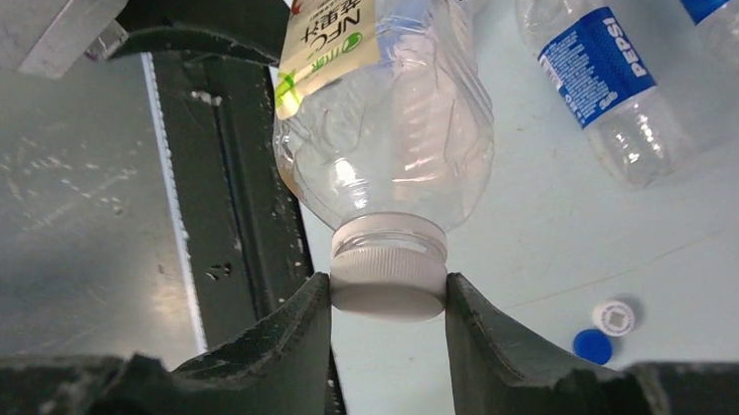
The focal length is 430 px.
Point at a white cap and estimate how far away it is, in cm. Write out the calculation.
Location: (616, 317)
Edges: (592, 318), (634, 318)
Size in pixels = 634 − 592 = 42 px
Real size ≈ 3.3 cm
Depth = focal length × real size ÷ size in pixels = 430 × 3.3 ÷ 42 = 33.8 cm
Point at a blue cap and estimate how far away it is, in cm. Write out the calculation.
Location: (591, 345)
Edges: (575, 337), (611, 352)
Size in pixels = √((611 − 575)² + (352 − 337)²) = 39 px
Real size ≈ 3.1 cm
Depth = focal length × real size ÷ size in pixels = 430 × 3.1 ÷ 39 = 34.2 cm
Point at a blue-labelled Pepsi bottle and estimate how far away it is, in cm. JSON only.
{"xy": [605, 77], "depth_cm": 33.3}
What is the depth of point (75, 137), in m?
0.465
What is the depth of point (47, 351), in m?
0.458
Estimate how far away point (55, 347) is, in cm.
45.7
